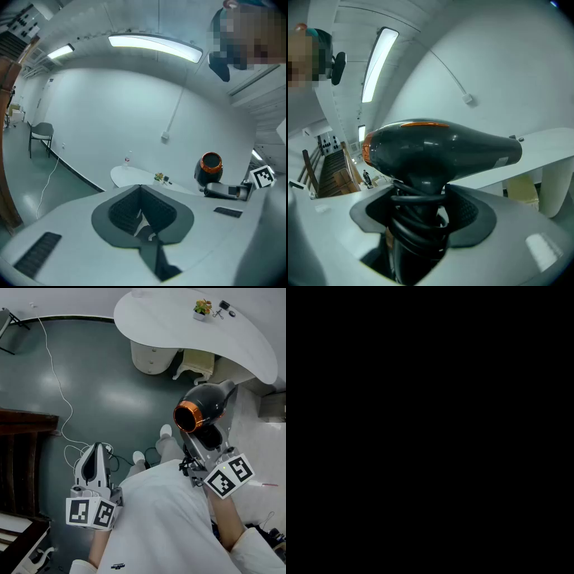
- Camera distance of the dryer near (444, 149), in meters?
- The camera is 0.083 metres from the dryer near (444, 149).
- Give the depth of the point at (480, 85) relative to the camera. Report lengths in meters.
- Looks like 0.697 metres.
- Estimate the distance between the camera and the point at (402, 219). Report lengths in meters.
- 0.074 metres.
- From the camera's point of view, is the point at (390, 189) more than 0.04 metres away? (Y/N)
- Y
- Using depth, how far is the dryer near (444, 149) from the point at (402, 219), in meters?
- Looks like 0.094 metres.
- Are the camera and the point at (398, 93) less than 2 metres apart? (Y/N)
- Y
